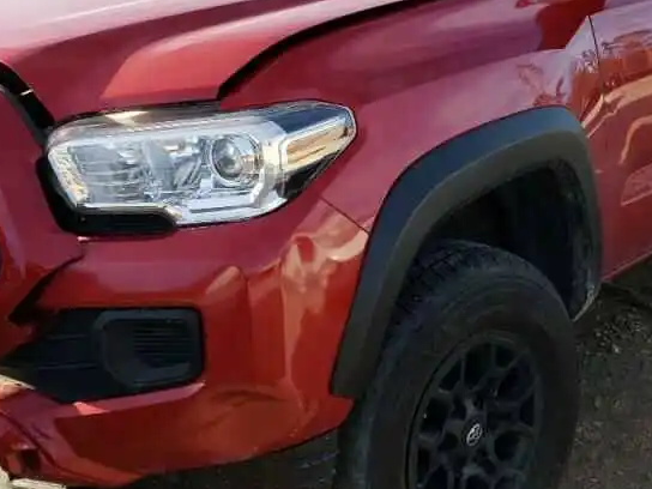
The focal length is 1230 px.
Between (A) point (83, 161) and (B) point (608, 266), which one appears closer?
(A) point (83, 161)

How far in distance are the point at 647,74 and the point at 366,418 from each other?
1.50 metres

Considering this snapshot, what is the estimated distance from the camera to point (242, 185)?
2.30 meters

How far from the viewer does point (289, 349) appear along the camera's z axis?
233cm

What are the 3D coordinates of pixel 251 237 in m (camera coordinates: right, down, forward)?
(-0.14, -0.01, 2.27)

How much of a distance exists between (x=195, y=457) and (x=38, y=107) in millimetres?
726

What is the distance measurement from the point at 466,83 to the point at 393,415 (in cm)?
75

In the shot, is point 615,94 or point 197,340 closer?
point 197,340

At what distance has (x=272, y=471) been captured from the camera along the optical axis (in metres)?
2.41

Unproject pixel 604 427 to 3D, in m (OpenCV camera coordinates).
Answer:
(0.89, 0.59, 3.94)

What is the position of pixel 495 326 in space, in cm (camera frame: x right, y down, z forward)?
(39, 19, 280)

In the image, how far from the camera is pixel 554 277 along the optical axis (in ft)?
10.7

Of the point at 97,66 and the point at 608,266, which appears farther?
the point at 608,266

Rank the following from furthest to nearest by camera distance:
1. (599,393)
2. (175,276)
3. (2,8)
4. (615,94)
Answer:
(599,393), (615,94), (2,8), (175,276)

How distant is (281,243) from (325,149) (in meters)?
0.22

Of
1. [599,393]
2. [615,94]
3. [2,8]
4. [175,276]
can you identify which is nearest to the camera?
[175,276]

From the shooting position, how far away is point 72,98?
232cm

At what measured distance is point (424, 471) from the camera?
9.09 ft

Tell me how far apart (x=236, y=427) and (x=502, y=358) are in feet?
2.73

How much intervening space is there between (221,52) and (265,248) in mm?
415

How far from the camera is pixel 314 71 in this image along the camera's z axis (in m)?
2.42

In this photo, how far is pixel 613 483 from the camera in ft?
11.7

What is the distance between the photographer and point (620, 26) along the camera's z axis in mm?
3300
